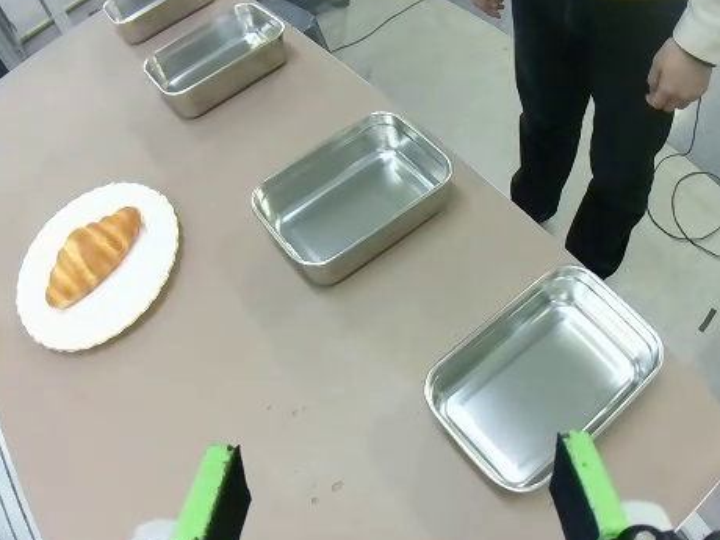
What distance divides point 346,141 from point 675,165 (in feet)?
4.973

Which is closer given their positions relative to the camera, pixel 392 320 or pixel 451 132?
pixel 392 320

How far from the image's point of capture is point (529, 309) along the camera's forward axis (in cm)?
47.6

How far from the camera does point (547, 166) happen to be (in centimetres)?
134.2

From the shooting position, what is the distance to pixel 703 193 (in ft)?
5.209

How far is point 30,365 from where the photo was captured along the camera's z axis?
1.853ft

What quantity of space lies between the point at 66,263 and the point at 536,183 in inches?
46.08

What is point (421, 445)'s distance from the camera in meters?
0.466

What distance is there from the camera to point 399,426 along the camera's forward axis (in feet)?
1.566

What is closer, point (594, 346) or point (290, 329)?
point (594, 346)

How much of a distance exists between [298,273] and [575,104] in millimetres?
836

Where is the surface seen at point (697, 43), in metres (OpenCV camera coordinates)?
(0.448, -0.310, 0.621)

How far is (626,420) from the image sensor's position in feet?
1.470

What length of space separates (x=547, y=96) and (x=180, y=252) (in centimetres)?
84.6

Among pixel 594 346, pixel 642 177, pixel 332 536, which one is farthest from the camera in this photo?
pixel 642 177

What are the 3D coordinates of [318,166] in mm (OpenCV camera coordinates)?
(-44, -110, 596)

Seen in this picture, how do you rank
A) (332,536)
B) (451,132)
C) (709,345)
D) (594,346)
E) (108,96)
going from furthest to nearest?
(451,132) > (709,345) > (108,96) > (594,346) > (332,536)

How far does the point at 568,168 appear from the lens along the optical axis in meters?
1.375

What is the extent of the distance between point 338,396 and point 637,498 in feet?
0.922

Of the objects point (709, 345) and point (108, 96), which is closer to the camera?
point (108, 96)

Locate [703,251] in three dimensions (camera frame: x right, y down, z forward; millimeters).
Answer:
(1032, -68, 1486)

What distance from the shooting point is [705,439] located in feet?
1.401

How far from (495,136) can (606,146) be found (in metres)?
0.864
